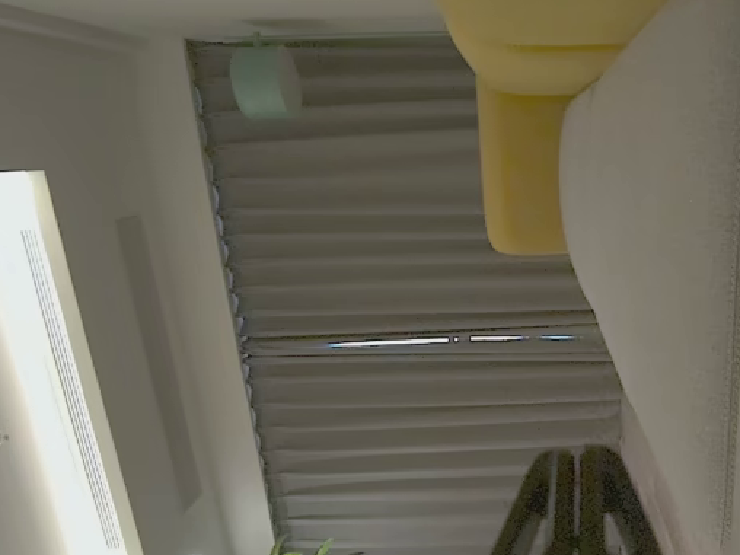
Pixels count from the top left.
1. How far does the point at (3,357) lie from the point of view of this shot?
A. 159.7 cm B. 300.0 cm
B. 300.0 cm
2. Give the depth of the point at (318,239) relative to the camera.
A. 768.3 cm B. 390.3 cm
B. 390.3 cm
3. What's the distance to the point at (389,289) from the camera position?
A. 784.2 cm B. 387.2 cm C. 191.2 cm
B. 387.2 cm
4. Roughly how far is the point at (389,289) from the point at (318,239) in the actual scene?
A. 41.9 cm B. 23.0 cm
A. 41.9 cm
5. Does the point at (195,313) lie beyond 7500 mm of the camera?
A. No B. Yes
A. No
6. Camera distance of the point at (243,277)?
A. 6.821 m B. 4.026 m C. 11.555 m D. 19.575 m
B. 4.026 m
